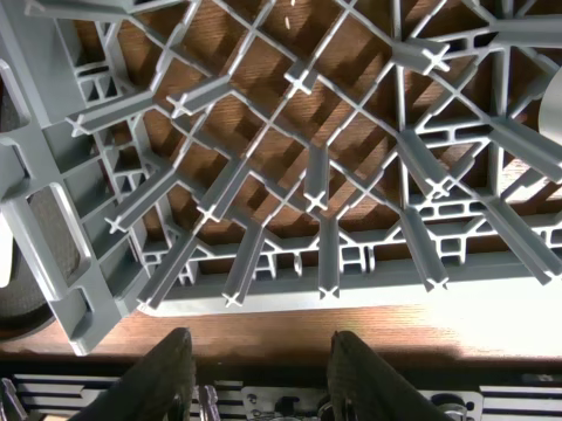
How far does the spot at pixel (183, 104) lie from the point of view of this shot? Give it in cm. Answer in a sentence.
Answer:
Its depth is about 16.4 cm.
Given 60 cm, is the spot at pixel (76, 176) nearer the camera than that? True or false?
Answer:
True.
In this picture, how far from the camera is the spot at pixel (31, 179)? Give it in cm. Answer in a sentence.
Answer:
The camera is 20.1 cm from the spot at pixel (31, 179).
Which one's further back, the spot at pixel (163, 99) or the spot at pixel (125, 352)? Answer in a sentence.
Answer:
My answer is the spot at pixel (125, 352).
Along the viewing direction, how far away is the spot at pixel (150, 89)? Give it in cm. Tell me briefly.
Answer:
Maybe 23.8 cm.
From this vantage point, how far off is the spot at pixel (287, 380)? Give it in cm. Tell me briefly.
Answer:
33.8 cm or so.
